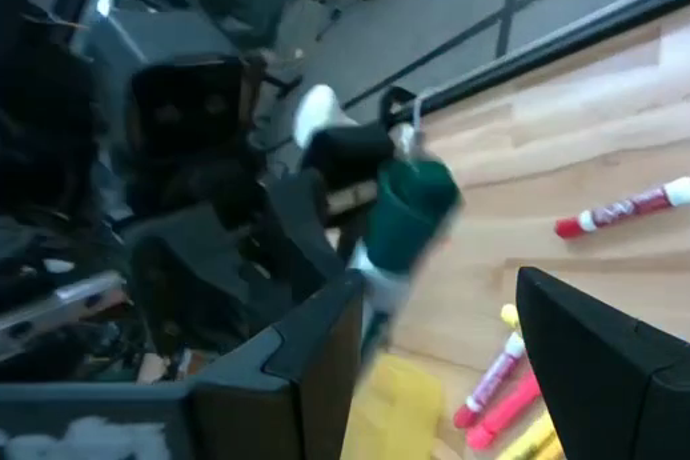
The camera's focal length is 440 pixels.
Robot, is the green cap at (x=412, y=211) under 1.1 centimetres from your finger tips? no
